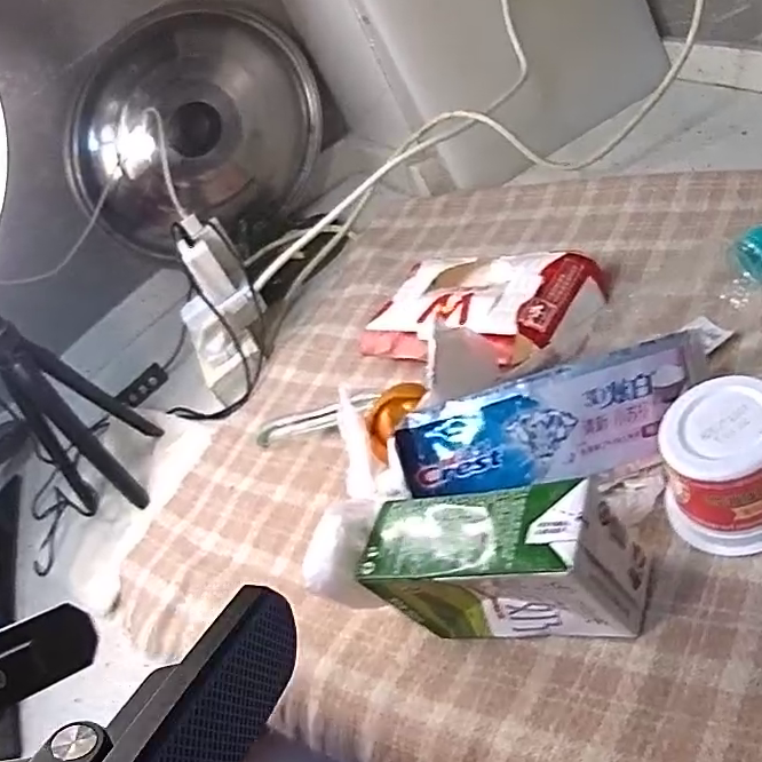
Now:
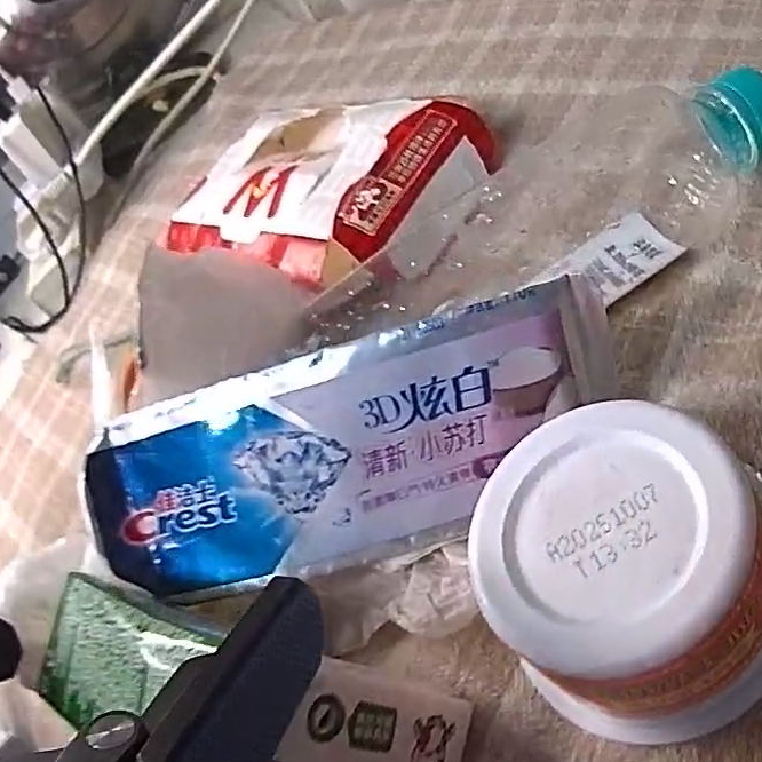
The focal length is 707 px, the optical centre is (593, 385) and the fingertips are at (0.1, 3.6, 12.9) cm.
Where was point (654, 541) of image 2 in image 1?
[749, 424]
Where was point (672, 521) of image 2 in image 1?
[756, 417]
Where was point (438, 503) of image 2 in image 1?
[624, 451]
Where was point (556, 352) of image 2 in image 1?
[683, 368]
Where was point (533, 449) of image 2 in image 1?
[686, 399]
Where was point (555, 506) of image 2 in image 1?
[701, 418]
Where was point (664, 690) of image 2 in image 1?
[759, 497]
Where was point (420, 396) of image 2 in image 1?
[615, 389]
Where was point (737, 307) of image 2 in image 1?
out of view
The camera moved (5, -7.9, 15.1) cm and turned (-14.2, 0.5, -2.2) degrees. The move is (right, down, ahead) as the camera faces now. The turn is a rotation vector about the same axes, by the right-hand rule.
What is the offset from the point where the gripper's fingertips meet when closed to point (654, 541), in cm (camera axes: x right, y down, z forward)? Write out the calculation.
Same point in image 1: (749, 424)
Lens distortion: small
Corrected for the turn = (749, 424) rotated by (14.2, -0.5, 2.2) degrees = (747, 253)
Parallax in y = 253 - 541 = -288 px
Pixels from centre = 253 - 385 = -132 px
Depth = (focal length × move down - pixels from centre × move ahead) / parallax = (707 × (-7.9) - (-132) × 15.1) / (-288) = (-5585.3 - (-1993.2)) / (-288) = -3592.1 / (-288) = 12.5 cm
Right of the camera = (x - centre x) × depth / focal length = (654 - 593) × 12.5 / 707 = 1.1 cm
Down from the camera = (y - centre y) × depth / focal length = (541 - 385) × 12.5 / 707 = 2.8 cm
Offset = (right, down, depth) - fingertips = (1.1, 2.8, 12.5) - (0.1, 3.6, 12.9) = (1.0, -0.8, -0.4) cm
Would closing now pinch that exact spot? yes
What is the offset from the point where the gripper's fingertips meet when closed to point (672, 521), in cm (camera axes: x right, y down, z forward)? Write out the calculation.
Same point in image 1: (756, 417)
Lens distortion: small
Corrected for the turn = (756, 417) rotated by (14.2, -0.5, 2.2) degrees = (755, 246)
Parallax in y = 246 - 521 = -275 px
Pixels from centre = 246 - 385 = -139 px
Depth = (focal length × move down - pixels from centre × move ahead) / parallax = (707 × (-7.9) - (-139) × 15.1) / (-275) = (-5585.3 - (-2098.9)) / (-275) = -3486.4 / (-275) = 12.7 cm
Right of the camera = (x - centre x) × depth / focal length = (672 - 593) × 12.7 / 707 = 1.4 cm
Down from the camera = (y - centre y) × depth / focal length = (521 - 385) × 12.7 / 707 = 2.4 cm
Offset = (right, down, depth) - fingertips = (1.4, 2.4, 12.7) - (0.1, 3.6, 12.9) = (1.3, -1.2, -0.2) cm
Would closing now pinch that exact spot? maybe
